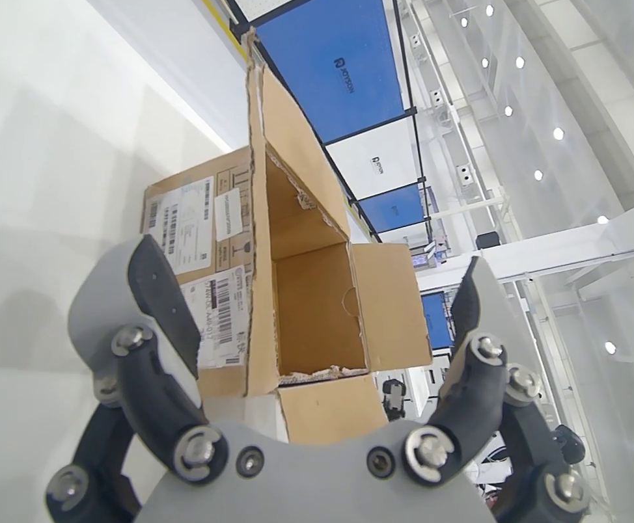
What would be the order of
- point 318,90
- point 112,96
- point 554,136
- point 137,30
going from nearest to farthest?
point 112,96
point 137,30
point 318,90
point 554,136

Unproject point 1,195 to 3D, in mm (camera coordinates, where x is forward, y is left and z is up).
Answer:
(225, 244, 50)

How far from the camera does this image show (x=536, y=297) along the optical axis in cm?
754.6

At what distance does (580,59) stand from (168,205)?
810.6 centimetres

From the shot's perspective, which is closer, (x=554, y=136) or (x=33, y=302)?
(x=33, y=302)

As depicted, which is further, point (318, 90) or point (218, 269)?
point (318, 90)

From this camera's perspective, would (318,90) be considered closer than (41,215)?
No

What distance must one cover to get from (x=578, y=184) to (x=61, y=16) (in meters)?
8.079

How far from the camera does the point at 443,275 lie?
7099 millimetres

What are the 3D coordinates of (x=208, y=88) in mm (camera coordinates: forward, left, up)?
(1656, 606, 969)

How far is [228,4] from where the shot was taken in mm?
1927

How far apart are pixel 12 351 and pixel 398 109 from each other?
10.945 feet

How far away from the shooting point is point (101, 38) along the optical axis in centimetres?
33.2

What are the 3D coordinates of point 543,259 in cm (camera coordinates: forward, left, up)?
(569.0, -422.7, 2.4)

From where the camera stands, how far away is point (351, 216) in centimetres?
433.2

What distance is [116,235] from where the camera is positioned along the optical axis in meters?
0.312

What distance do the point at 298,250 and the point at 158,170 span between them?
269 millimetres

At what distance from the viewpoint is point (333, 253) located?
1.814 ft

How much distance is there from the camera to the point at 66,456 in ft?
0.765

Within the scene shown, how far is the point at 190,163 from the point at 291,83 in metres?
2.548

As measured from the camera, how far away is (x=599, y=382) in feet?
21.670

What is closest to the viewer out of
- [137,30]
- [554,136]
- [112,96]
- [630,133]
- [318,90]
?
[112,96]

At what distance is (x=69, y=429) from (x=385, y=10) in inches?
108.61
